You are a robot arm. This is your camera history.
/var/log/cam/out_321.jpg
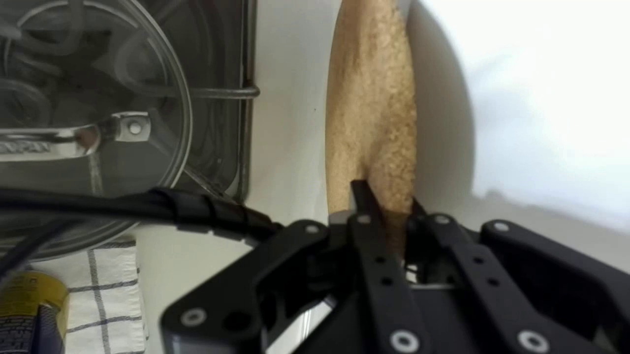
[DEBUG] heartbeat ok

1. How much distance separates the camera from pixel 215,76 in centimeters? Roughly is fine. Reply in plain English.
Looks like 26 cm.
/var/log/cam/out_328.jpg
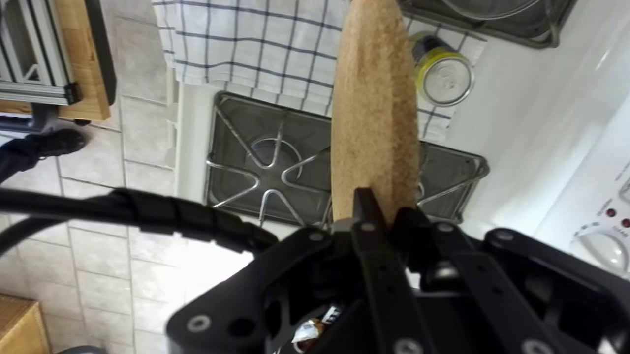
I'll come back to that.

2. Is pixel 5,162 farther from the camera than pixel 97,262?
no
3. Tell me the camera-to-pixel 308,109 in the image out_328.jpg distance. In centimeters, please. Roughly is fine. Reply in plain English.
Estimated at 55 cm.
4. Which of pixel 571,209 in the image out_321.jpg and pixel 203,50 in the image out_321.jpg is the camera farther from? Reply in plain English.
That would be pixel 203,50 in the image out_321.jpg.
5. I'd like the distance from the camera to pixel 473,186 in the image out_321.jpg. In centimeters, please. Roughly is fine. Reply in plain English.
The depth is 16 cm.
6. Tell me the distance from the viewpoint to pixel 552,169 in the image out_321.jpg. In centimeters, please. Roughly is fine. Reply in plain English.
It's about 14 cm away.
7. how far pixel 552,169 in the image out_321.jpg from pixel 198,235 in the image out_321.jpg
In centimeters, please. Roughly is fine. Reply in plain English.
roughly 26 cm
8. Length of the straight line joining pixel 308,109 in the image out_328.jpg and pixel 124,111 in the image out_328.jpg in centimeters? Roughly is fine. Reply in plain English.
Close to 141 cm.
